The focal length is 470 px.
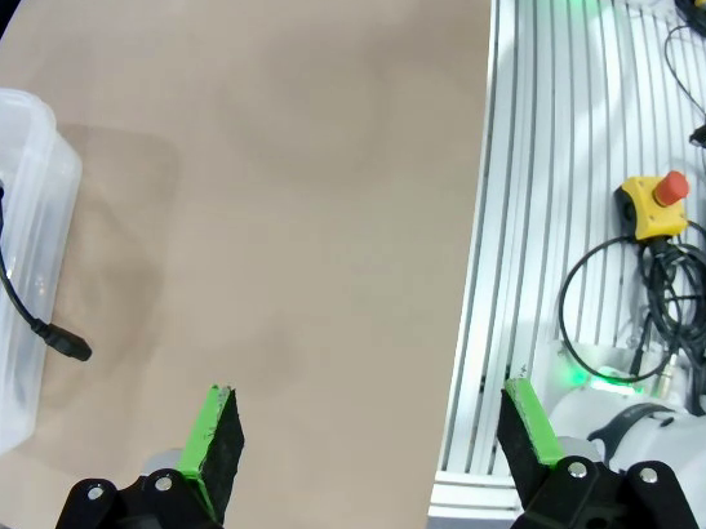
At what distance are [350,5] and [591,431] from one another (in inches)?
20.46

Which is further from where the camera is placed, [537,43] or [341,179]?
[537,43]

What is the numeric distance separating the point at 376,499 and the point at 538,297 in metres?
0.325

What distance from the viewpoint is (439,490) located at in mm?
528

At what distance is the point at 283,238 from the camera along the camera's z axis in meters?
0.406

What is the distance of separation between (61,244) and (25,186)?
0.322 ft

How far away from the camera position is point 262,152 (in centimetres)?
41.5

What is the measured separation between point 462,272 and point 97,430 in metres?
0.372

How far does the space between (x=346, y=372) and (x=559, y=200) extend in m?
0.375

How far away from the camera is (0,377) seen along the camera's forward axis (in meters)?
0.293

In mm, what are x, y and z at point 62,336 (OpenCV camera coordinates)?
(-246, 59, 340)

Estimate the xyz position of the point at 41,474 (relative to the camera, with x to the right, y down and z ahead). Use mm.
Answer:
(-321, 212, 369)

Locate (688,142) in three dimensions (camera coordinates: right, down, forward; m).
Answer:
(0.533, -0.199, 0.593)

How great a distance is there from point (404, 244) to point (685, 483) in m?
0.318

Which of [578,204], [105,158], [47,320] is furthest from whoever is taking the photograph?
[578,204]

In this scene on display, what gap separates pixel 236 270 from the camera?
1.317 feet

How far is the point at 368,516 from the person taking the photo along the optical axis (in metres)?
0.378

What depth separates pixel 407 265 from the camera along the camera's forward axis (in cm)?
40.7

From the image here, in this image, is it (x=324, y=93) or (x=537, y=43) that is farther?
(x=537, y=43)

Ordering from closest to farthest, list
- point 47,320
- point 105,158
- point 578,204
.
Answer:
1. point 47,320
2. point 105,158
3. point 578,204

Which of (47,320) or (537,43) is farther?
(537,43)

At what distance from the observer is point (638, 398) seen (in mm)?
431

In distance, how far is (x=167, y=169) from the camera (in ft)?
1.348
